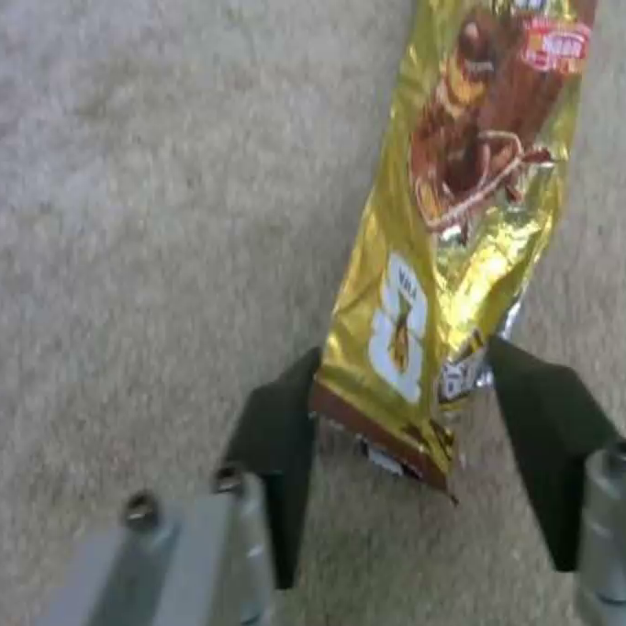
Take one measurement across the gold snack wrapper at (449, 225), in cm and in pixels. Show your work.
Physical span ≈ 6.1 cm
Edge pixels: (366, 203), (542, 251)
Apparent span = √((542 − 366)² + (251 − 203)²) = 182 px
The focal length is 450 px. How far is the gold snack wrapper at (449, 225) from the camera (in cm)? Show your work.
Distance = focal length × physical span ÷ apparent span = 450 × 6.1 ÷ 182 = 15.1 cm
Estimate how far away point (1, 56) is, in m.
0.15
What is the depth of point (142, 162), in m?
0.15
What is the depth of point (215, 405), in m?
0.13
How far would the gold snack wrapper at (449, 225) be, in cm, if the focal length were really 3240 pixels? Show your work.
Distance = focal length × physical span ÷ apparent span = 3240 × 6.1 ÷ 182 = 108.6 cm
